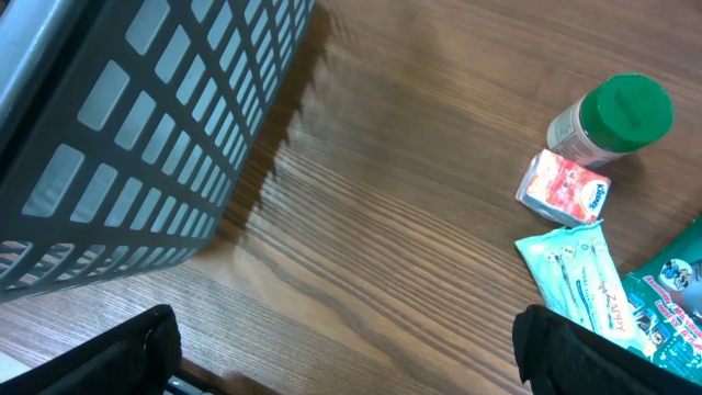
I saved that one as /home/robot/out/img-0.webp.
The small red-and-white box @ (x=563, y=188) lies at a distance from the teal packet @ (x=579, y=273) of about 8.2 centimetres.
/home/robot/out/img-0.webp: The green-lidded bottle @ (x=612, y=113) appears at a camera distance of 30.1 centimetres.
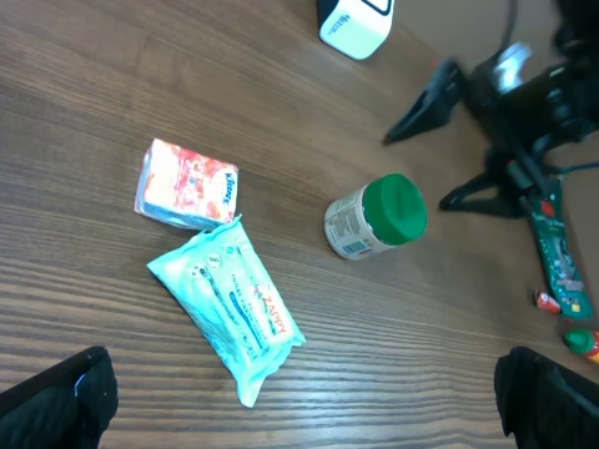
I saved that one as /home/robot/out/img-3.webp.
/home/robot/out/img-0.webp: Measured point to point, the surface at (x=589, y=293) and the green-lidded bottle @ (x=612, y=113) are 16.0 centimetres apart.
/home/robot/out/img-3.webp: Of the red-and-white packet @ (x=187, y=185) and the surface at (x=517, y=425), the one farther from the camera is the red-and-white packet @ (x=187, y=185).
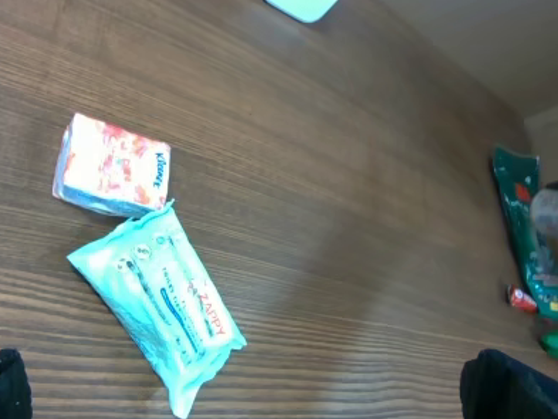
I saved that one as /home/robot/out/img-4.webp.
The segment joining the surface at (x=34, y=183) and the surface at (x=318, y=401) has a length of 28.0 centimetres.
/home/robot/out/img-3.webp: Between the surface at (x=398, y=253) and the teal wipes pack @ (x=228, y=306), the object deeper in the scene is the surface at (x=398, y=253).
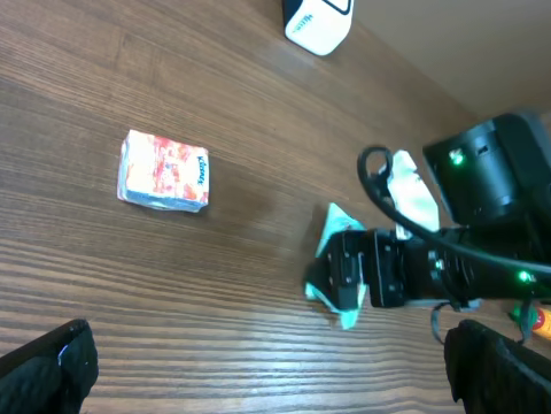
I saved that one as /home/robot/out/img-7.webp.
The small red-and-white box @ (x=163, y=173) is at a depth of 30.5 centimetres.
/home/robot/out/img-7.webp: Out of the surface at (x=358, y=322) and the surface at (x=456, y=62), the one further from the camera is the surface at (x=456, y=62).
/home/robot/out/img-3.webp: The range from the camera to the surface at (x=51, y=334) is 25.0 centimetres.
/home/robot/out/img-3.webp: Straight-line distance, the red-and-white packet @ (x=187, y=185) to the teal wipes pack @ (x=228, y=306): 9.5 centimetres.
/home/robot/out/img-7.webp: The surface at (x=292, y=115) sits 47.8 centimetres from the camera.
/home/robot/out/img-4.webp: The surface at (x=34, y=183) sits 28.9 centimetres from the camera.
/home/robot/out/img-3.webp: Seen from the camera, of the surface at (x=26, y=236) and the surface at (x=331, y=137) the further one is the surface at (x=331, y=137).
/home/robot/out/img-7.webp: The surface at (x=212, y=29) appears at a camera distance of 43.7 centimetres.
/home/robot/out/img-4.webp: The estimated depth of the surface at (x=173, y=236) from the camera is 31.2 centimetres.
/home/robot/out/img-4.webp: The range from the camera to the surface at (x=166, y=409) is 29.9 centimetres.
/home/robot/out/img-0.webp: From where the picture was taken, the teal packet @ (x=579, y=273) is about 32.4 centimetres away.
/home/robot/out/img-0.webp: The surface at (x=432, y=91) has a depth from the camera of 40.0 centimetres.
